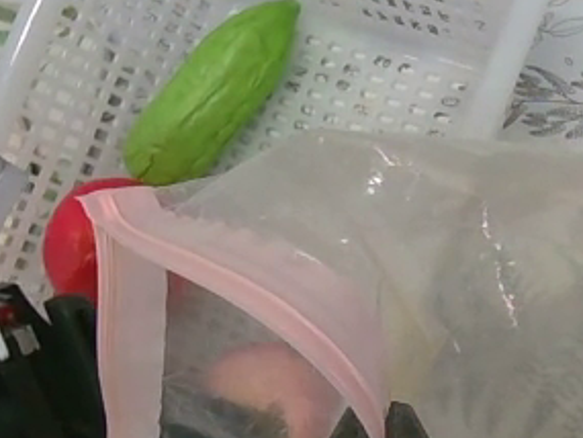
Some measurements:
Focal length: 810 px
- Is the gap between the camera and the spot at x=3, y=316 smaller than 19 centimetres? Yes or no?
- no
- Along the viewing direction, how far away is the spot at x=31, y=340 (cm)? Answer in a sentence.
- I'd say 29.2 centimetres.
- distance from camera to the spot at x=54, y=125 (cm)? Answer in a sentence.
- I'd say 46.0 centimetres.
